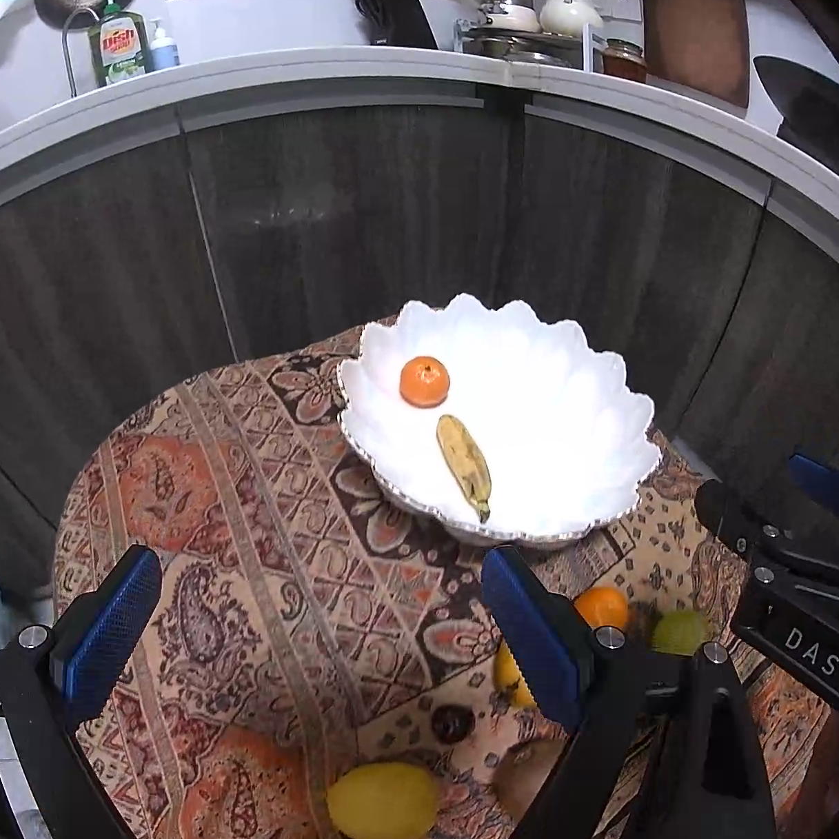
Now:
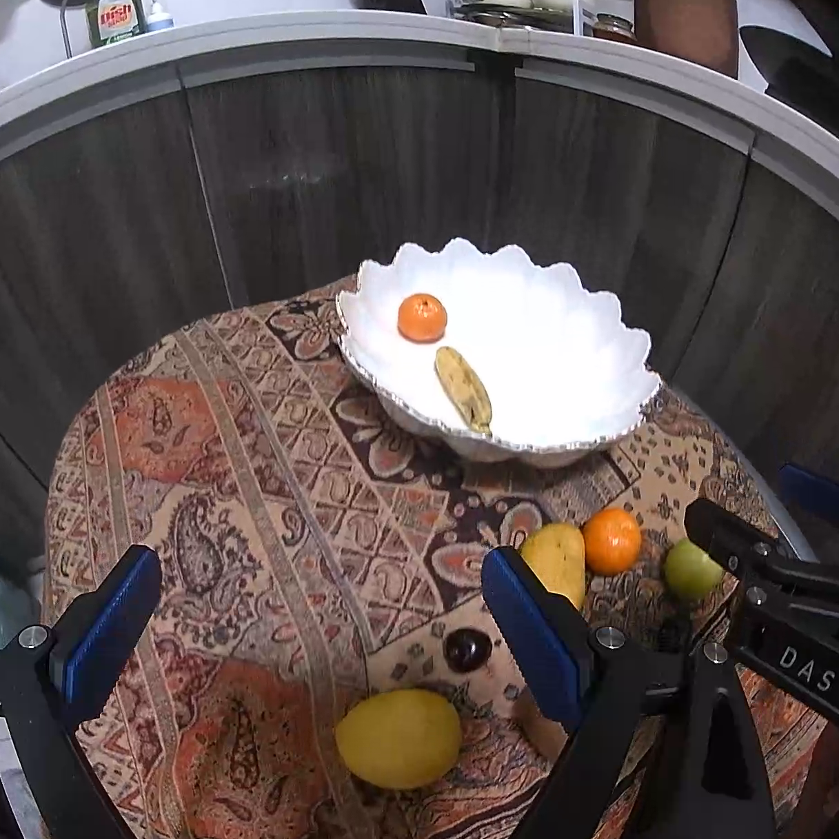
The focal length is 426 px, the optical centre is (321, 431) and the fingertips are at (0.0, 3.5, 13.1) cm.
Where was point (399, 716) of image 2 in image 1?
[383, 787]
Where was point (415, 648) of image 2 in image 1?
[403, 720]
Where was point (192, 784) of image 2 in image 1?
[197, 833]
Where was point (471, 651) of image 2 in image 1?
[454, 726]
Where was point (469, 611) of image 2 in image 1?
[456, 686]
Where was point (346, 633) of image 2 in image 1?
[339, 705]
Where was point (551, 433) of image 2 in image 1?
[547, 514]
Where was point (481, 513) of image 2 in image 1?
[474, 589]
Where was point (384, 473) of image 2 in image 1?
[381, 549]
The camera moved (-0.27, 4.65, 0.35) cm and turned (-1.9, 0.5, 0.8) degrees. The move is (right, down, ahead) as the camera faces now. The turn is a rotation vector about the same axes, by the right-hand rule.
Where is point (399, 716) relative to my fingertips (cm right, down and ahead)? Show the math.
Match in image 1: (383, 787)
Lens distortion: too large to triangulate
Depth by eye ≈ 16.3 cm
Right of the camera ≈ 3.6 cm
Down from the camera ≈ 13.2 cm
Offset = (right, down, depth) - fingertips = (3.6, 13.2, 16.3) - (0.0, 3.5, 13.1) = (3.6, 9.7, 3.2) cm
Is that point where the fingertips would close? no
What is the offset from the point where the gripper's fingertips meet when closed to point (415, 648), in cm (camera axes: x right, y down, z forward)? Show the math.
Match in image 1: (403, 720)
Lens distortion: too large to triangulate
Depth by eye ≈ 22.4 cm
Right of the camera ≈ 5.5 cm
Down from the camera ≈ 12.8 cm
Offset = (right, down, depth) - fingertips = (5.5, 12.8, 22.4) - (0.0, 3.5, 13.1) = (5.5, 9.3, 9.3) cm
Is that point where the fingertips would close? no
